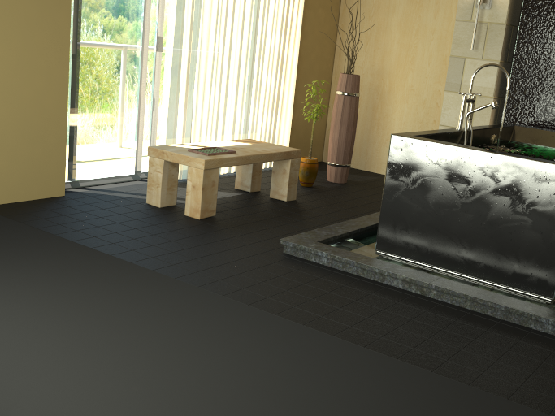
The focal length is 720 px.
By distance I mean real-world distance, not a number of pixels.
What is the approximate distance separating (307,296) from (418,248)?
90 cm

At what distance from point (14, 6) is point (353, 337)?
293 cm

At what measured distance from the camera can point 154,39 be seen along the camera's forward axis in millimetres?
5648

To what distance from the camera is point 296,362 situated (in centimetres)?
279

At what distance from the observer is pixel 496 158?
149 inches

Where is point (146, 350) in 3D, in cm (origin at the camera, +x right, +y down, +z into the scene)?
(-50, 55, 277)

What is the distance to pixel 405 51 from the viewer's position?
273 inches

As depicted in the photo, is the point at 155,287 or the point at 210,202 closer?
the point at 155,287

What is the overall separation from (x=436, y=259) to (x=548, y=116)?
2.52m

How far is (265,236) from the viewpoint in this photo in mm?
4531

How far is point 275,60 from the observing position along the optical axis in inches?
257

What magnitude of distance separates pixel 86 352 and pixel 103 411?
443mm

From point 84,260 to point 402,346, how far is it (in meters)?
1.70

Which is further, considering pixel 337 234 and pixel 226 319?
pixel 337 234

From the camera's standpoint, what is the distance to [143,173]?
230 inches

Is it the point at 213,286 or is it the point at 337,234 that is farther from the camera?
the point at 337,234

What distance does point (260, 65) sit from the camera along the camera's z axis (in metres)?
6.38

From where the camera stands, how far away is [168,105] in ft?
18.4

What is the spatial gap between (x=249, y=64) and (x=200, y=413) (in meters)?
4.37

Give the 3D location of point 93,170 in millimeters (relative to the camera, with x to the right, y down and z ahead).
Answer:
(-1358, -279, 5407)

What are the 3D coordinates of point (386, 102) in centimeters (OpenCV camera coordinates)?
(108, -104, 712)

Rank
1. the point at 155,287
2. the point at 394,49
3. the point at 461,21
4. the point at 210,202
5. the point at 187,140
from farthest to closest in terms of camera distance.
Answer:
the point at 394,49, the point at 461,21, the point at 187,140, the point at 210,202, the point at 155,287

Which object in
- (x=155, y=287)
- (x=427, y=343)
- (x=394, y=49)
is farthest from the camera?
(x=394, y=49)
